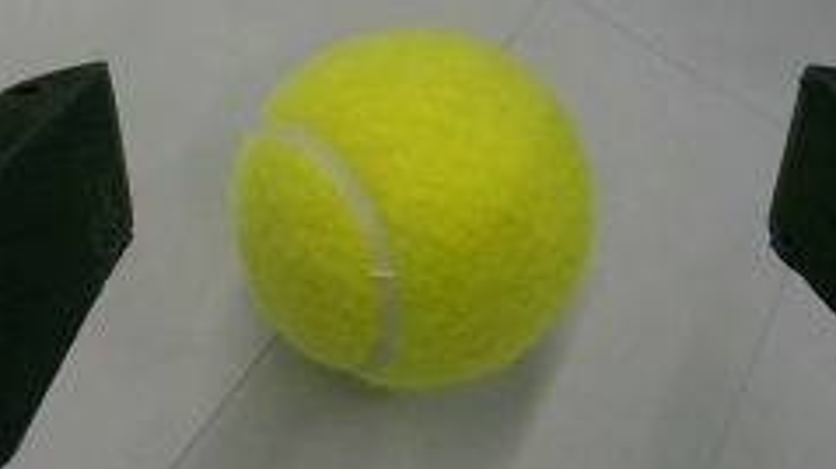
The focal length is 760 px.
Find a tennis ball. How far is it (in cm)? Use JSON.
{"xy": [414, 190], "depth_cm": 11.4}
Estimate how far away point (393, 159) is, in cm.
11.5
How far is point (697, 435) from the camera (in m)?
0.166
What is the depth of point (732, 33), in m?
0.227
